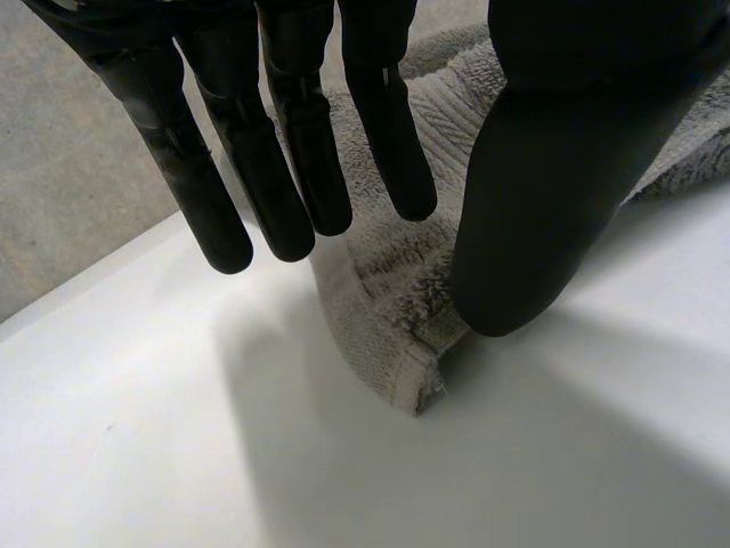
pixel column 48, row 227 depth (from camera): 0.527 meters.
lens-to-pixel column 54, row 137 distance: 0.505 meters.
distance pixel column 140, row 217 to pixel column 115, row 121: 0.115 meters.
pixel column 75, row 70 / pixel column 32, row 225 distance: 0.185 meters.
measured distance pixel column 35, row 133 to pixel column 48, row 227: 0.107 meters.
